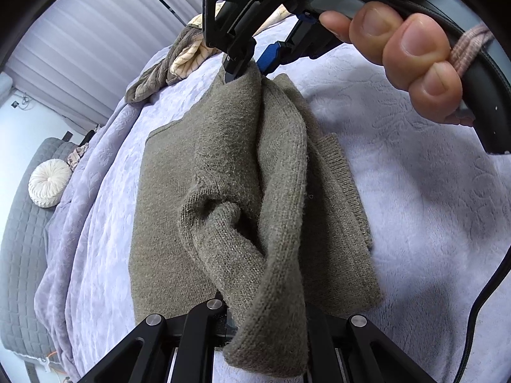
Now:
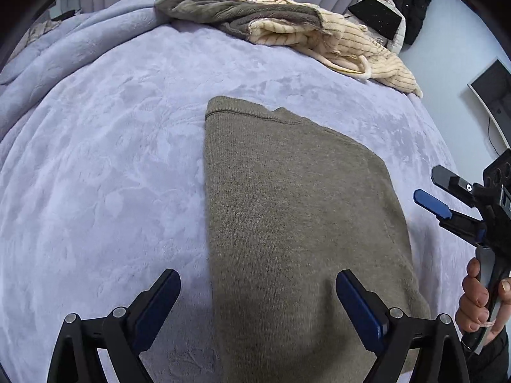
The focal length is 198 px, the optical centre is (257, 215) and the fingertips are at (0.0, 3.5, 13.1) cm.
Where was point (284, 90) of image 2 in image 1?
[193, 96]
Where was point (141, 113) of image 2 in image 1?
[133, 171]
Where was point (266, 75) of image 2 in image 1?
[185, 96]
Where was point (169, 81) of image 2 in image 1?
[141, 144]
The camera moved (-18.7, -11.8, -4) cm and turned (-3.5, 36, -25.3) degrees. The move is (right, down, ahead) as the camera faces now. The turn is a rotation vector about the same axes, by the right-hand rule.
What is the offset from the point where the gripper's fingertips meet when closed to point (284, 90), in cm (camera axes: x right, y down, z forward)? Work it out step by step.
In image 1: (193, 96)
Lens distortion: noticeable, but triangulation still works here
Without the rotation = (193, 96) rotated by (3.5, -36, 25.3) degrees = (98, -38)
Parallax in x = 98 - 284 = -186 px
Pixels from centre = 98 - 257 = -159 px
Depth = (focal length · move right - pixels from centre · move ahead) / parallax = (198 · (-18.7) - (-159) · (-4)) / (-186) = (-3702.6 - 636) / (-186) = -4338.6 / (-186) = 23.3 cm
Right of the camera ≈ 3.7 cm
Down from the camera ≈ -17.3 cm
From the fingertips = (right, down, depth) - fingertips = (3.7, -17.3, 23.3) - (0.0, 3.5, 13.1) = (3.7, -20.8, 10.2) cm
Would closing now pinch that exact spot? no
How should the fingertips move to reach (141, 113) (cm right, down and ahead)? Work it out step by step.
In image 1: (133, 171)
Lens distortion: too large to triangulate
Depth ≈ 16.7 cm
Right of the camera ≈ -12.6 cm
Down from the camera ≈ -11.1 cm
From the fingertips = (right, down, depth) - fingertips = (-12.6, -11.1, 16.7) - (0.0, 3.5, 13.1) = (-12.6, -14.6, 3.6) cm
Would closing now pinch that exact spot? no
